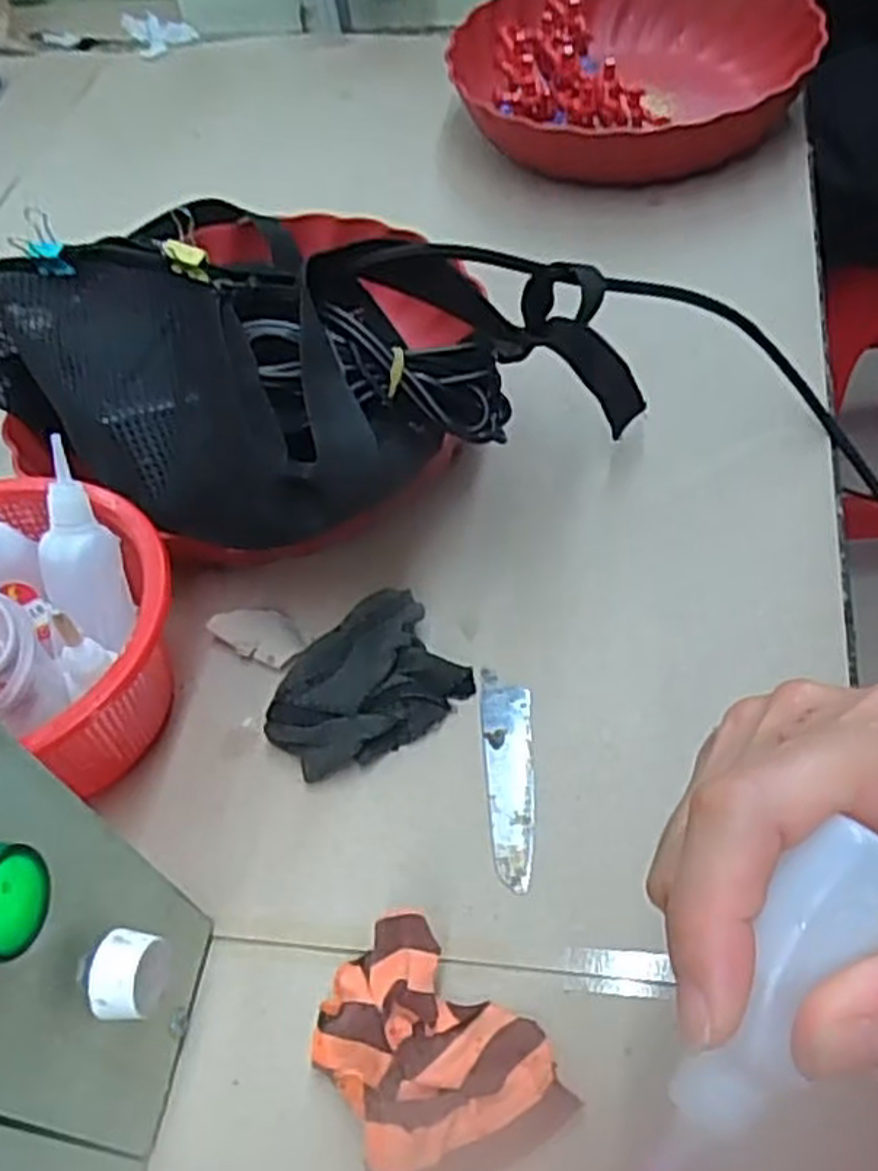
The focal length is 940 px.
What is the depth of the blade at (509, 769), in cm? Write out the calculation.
Opposite edges: (503, 682), (512, 893)
Real size ≈ 8.8 cm
Size in pixels = √((512 - 503)² + (893 - 682)²) = 211 px
Distance = focal length × real size / size in pixels = 940 × 8.8 / 211 = 39.2 cm
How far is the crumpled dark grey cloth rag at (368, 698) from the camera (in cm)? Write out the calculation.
Opposite edges: (268, 742), (424, 613)
Real size ≈ 8.8 cm
Size in pixels = √((424 - 268)² + (742 - 613)²) = 202 px
Distance = focal length × real size / size in pixels = 940 × 8.8 / 202 = 41.0 cm
